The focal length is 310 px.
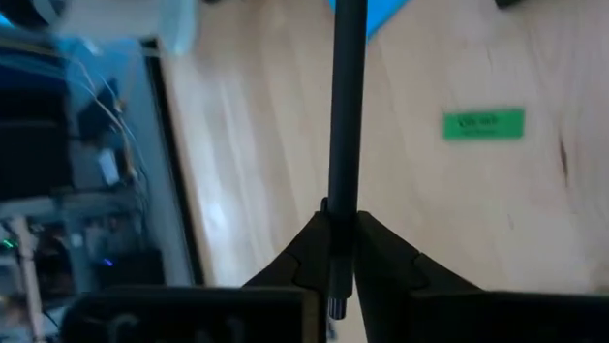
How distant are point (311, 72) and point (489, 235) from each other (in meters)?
0.217

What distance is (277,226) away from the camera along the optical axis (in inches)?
14.62

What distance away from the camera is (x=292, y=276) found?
0.064m

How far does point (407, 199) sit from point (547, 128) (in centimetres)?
10.8

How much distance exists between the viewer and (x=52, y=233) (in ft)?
8.237

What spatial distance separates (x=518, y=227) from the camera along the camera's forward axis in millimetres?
209

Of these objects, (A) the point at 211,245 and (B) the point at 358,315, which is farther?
(A) the point at 211,245

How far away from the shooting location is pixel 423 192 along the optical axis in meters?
0.252

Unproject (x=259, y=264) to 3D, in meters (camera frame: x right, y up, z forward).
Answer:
(-0.057, -0.118, 0.400)

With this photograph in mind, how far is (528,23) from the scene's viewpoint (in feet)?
0.649

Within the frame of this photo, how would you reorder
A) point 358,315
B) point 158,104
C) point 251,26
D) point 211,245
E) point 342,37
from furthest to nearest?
point 158,104 → point 211,245 → point 251,26 → point 358,315 → point 342,37

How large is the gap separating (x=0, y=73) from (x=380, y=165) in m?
3.631

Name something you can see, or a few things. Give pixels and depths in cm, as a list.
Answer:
- slim black pen (347, 105): 9.4 cm

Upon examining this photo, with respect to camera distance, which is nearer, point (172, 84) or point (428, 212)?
point (428, 212)

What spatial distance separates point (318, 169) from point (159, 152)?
12.85 inches

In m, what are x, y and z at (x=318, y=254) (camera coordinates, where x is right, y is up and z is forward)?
(0.003, -0.020, 0.074)

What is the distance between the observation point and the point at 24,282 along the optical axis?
2.245 m

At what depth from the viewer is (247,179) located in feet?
1.321
